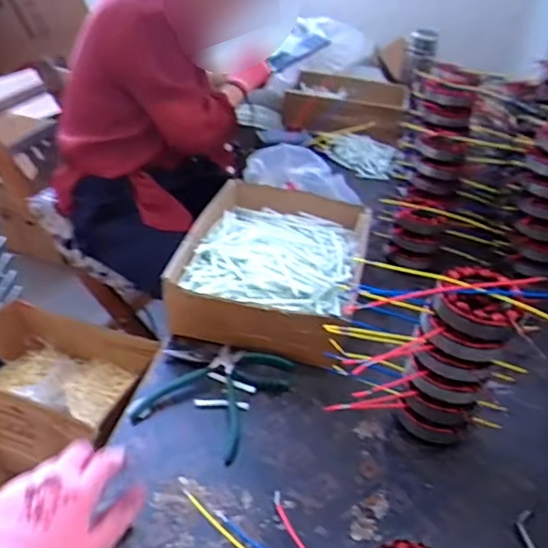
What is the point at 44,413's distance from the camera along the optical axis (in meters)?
0.957

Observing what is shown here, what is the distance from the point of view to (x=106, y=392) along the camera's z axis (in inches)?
42.66

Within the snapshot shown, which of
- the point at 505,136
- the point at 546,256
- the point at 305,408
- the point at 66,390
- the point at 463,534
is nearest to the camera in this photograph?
the point at 463,534

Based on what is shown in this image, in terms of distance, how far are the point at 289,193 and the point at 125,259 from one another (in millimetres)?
397

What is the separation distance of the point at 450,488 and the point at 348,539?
12.9 centimetres

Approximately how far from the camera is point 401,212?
2.919 ft

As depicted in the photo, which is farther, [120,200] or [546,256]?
[120,200]

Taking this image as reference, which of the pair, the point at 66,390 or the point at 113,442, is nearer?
the point at 113,442

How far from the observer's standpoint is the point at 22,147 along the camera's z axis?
4.021 ft

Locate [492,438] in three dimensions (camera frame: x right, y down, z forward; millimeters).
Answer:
(237, 178, 607)

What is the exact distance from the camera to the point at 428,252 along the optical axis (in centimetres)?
88.3

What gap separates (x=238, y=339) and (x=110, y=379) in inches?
19.40

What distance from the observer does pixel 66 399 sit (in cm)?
107.0

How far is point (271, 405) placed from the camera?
25.85 inches

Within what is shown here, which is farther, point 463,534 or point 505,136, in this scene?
point 505,136

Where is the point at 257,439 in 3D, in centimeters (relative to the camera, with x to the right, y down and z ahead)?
(-1.8, 18.2, 61.7)

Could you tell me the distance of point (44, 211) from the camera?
1145mm

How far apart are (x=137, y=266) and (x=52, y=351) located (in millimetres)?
260

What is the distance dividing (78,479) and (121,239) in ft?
2.505

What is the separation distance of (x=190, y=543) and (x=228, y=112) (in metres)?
0.834

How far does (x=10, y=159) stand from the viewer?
1.144m

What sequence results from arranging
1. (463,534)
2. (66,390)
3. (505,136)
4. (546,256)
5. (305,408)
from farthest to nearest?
(66,390) → (505,136) → (546,256) → (305,408) → (463,534)

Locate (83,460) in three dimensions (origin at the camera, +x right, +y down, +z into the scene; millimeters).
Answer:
(-149, 146, 438)
